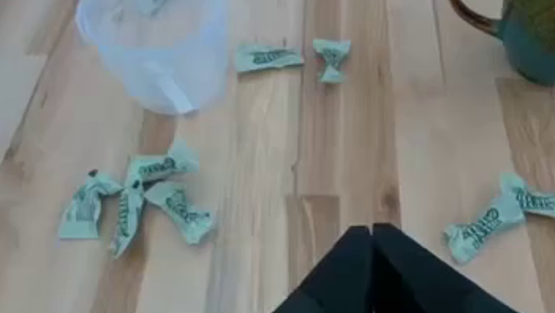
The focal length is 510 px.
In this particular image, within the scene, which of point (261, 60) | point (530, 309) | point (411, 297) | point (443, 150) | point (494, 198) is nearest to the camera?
point (411, 297)

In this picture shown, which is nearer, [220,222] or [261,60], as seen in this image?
[220,222]

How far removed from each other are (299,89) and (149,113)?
0.12 metres

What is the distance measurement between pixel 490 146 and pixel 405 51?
0.385 ft

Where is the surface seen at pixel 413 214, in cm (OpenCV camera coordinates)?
(9.7, 4.1, 35.5)

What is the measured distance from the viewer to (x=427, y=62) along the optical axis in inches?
17.07

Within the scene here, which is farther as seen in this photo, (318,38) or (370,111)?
(318,38)

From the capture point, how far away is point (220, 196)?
0.38 m

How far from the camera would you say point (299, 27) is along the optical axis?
1.543 ft

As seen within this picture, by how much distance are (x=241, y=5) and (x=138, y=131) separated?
0.16 m

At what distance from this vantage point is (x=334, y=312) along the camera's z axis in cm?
6.7

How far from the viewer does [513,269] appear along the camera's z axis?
1.067ft

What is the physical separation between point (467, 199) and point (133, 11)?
29.6cm

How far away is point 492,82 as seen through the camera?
41.5 centimetres

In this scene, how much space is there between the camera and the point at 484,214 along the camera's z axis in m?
0.34

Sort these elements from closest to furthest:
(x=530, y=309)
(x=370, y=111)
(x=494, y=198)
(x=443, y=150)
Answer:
1. (x=530, y=309)
2. (x=494, y=198)
3. (x=443, y=150)
4. (x=370, y=111)

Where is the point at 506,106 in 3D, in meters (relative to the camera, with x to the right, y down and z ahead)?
(0.187, -0.041, 0.400)

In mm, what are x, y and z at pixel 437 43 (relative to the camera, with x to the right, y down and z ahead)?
(143, -101, 445)

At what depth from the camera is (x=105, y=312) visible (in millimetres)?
340

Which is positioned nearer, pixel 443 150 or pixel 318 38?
pixel 443 150

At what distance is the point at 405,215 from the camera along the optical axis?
35.6 centimetres

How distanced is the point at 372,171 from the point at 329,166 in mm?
32

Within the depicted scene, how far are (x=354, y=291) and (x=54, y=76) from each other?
17.57 inches
